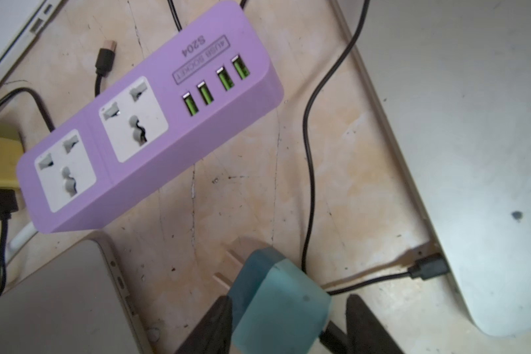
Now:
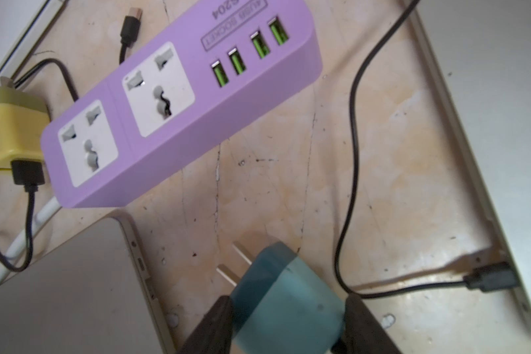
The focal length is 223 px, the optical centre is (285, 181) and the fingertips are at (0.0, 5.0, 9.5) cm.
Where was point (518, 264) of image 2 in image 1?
[446, 253]
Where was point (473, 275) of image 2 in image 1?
[414, 266]
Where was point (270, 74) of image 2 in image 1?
[235, 104]
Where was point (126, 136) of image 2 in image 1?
[104, 162]
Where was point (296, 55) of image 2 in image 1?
[257, 88]
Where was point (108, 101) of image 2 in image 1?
[85, 131]
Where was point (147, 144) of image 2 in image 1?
[125, 168]
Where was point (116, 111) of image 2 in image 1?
[93, 140]
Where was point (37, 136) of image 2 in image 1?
[12, 165]
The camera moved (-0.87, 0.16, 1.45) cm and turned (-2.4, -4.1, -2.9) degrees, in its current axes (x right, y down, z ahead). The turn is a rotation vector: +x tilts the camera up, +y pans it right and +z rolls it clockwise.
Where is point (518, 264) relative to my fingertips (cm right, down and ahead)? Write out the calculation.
In image 1: (446, 253)
Lens distortion: small
With the camera's turn undone = (446, 253) rotated by (2.4, 4.1, 2.9) degrees = (465, 255)
Parallax in x = 465 - 518 = -53 px
Pixels from centre = 465 - 285 = 180 px
Depth = (focal length · move right - pixels from centre · move ahead) / parallax = (223 · (-0.87) - 180 · 1.45) / (-53) = (-194.01 - 261) / (-53) = -455.01 / (-53) = 8.6 cm
Right of the camera ≈ 9.0 cm
Down from the camera ≈ 3.0 cm
From the fingertips = (right, down, depth) - fingertips = (9.0, 3.0, 8.6) - (0.0, 5.0, 9.5) = (9.0, -2.0, -0.9) cm
Would the fingertips close on that exact spot? no
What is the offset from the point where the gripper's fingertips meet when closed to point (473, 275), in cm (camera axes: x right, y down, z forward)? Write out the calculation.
In image 1: (414, 266)
Lens distortion: small
With the camera's turn undone = (414, 266) rotated by (2.4, 4.1, 2.9) degrees = (429, 266)
Parallax in x = 429 - 473 = -44 px
Pixels from centre = 429 - 285 = 144 px
Depth = (focal length · move right - pixels from centre · move ahead) / parallax = (223 · (-0.87) - 144 · 1.45) / (-44) = (-194.01 - 208.8) / (-44) = -402.81 / (-44) = 9.2 cm
Right of the camera ≈ 7.8 cm
Down from the camera ≈ 3.6 cm
From the fingertips = (right, down, depth) - fingertips = (7.8, 3.6, 9.2) - (0.0, 5.0, 9.5) = (7.8, -1.4, -0.3) cm
Would the fingertips close on that exact spot? no
